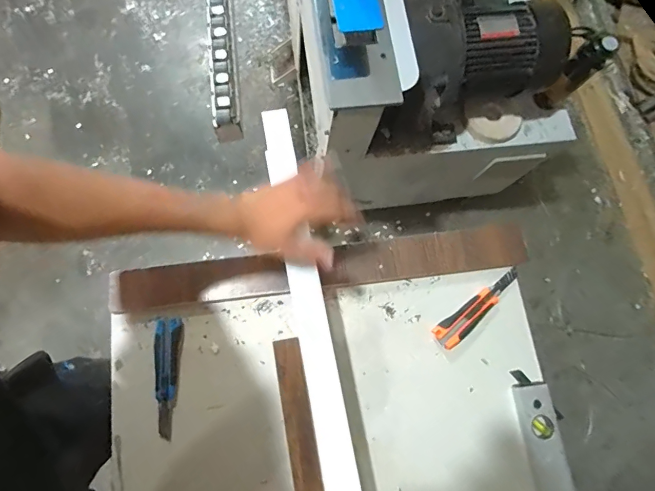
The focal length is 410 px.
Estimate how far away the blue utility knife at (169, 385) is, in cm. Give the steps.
Edge pixels: (174, 317), (162, 439)
Physical size across the line of sight ≈ 19.5 cm
Apparent size = √((174 - 162)² + (439 - 317)²) = 123 px
Distance = focal length × physical size / apparent size = 410 × 19.5 / 123 = 65.0 cm
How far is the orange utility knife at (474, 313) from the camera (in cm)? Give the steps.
Edge pixels: (434, 339), (517, 274)
Physical size across the line of sight ≈ 18.0 cm
Apparent size = √((517 - 434)² + (339 - 274)²) = 105 px
Distance = focal length × physical size / apparent size = 410 × 18.0 / 105 = 70.3 cm
